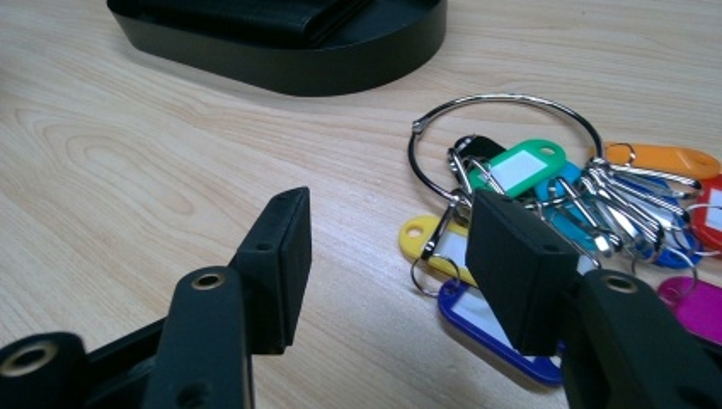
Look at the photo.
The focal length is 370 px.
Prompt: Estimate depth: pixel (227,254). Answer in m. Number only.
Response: 0.159

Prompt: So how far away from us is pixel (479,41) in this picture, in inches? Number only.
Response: 9.6

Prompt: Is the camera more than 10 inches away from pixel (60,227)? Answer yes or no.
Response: No

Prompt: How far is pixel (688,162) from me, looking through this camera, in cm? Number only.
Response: 15.3

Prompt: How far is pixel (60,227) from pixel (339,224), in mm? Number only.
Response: 141

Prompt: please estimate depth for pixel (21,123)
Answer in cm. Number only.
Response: 25.1

